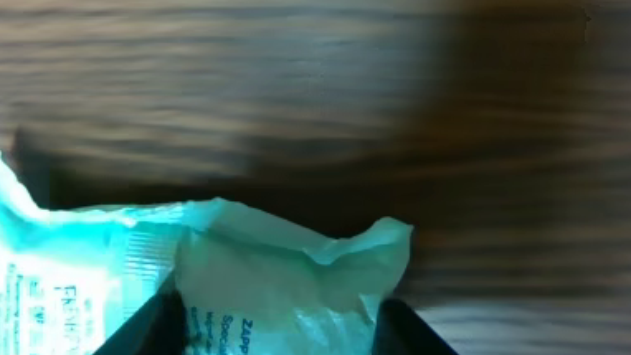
### Compute the distance between the fingertips and the teal packet.
1.2 cm

